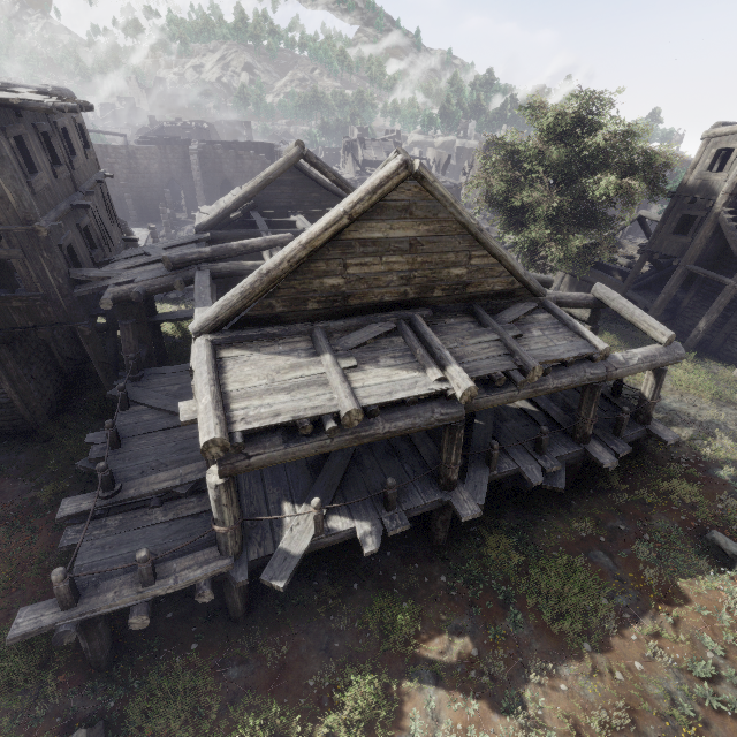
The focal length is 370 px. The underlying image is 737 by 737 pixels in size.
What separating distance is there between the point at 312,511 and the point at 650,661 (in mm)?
6722

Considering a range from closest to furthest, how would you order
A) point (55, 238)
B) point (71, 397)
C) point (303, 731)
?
point (303, 731) → point (55, 238) → point (71, 397)

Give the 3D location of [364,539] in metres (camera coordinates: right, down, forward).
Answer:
(-0.08, 3.30, 7.11)

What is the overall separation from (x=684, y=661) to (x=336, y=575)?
21.9 feet

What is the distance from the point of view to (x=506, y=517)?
9664mm

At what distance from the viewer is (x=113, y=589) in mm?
6082

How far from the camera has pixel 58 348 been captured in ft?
45.6

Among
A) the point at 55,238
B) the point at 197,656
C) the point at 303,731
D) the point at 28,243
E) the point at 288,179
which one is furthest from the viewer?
the point at 288,179

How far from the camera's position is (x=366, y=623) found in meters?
7.55

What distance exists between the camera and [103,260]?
12.7 meters

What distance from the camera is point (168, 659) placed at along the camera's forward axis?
684 centimetres

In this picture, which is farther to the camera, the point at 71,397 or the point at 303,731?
the point at 71,397

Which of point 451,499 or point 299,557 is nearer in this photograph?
point 299,557

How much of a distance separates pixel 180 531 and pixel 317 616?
3.31 meters

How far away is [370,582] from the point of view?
8.30m

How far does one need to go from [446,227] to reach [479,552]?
24.5ft

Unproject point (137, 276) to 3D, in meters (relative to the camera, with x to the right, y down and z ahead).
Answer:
(-6.66, -2.64, 10.63)

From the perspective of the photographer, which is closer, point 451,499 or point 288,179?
point 451,499

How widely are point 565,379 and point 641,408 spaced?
398cm

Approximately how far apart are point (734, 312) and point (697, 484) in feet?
45.4

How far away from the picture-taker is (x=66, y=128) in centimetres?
1300

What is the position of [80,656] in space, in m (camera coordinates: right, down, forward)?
(-5.31, 5.31, 6.78)

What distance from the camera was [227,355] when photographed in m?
6.91
